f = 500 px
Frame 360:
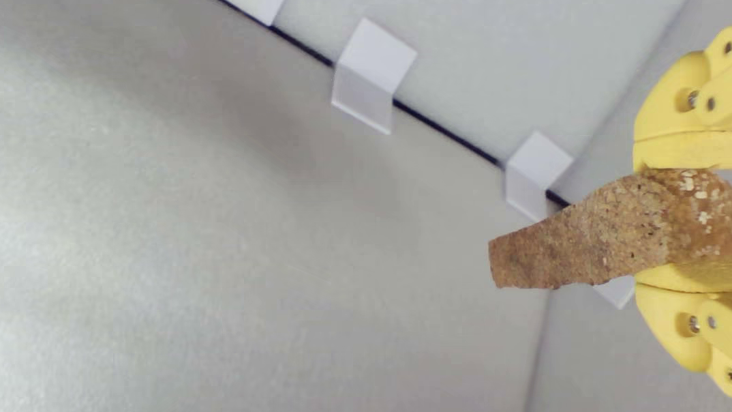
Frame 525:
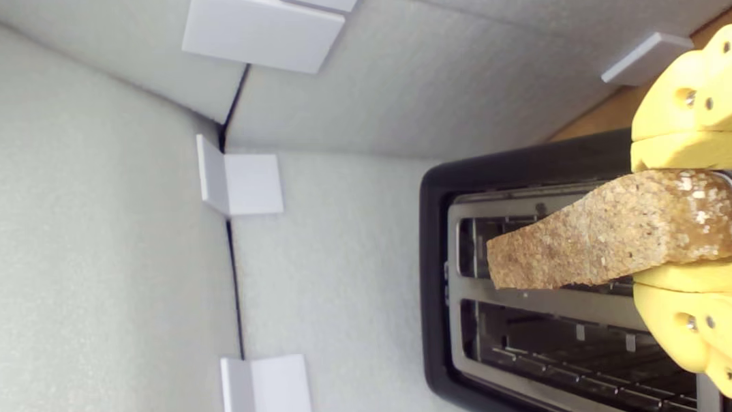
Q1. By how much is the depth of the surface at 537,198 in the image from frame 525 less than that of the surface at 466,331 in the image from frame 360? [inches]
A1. 5.3 in

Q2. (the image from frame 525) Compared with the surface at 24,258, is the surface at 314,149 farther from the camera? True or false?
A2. True

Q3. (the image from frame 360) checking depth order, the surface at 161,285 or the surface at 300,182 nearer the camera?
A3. The surface at 161,285

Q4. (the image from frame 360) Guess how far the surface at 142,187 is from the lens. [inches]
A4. About 16.0 in

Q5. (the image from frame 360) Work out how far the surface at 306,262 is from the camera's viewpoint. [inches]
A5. About 18.4 in

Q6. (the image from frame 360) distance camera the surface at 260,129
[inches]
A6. About 18.8 in

